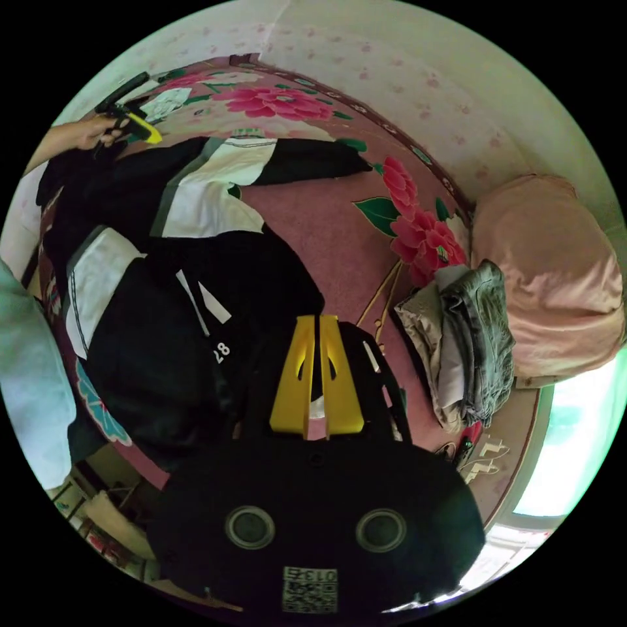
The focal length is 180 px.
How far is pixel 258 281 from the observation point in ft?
0.994

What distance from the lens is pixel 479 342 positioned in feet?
0.867

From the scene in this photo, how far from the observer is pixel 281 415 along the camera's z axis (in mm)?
63

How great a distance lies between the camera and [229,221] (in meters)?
0.296

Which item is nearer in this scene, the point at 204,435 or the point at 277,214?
the point at 204,435

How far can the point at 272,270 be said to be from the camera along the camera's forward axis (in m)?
0.316

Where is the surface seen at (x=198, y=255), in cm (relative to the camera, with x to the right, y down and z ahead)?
(-20.8, -11.4, 27.8)

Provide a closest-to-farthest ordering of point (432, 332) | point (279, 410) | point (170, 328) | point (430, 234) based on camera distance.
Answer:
point (279, 410)
point (170, 328)
point (432, 332)
point (430, 234)

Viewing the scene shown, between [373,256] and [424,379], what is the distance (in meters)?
0.359

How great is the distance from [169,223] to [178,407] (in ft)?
1.116

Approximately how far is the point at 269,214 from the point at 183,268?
0.219m

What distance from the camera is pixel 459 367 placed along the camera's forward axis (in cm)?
31.9

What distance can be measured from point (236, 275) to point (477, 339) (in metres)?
0.459

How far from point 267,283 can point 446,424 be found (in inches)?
22.34

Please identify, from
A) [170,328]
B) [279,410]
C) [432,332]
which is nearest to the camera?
[279,410]

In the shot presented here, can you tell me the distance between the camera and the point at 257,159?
336 mm

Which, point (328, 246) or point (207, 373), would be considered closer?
point (207, 373)

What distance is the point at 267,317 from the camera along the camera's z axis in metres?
0.298

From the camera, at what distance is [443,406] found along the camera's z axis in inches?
13.29

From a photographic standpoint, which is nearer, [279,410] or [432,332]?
[279,410]

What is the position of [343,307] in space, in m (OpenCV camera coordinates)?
(0.062, -0.024, 0.389)

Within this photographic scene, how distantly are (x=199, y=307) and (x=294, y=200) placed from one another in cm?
33.5

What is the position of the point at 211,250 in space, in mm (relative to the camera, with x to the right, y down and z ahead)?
(-185, -122, 285)
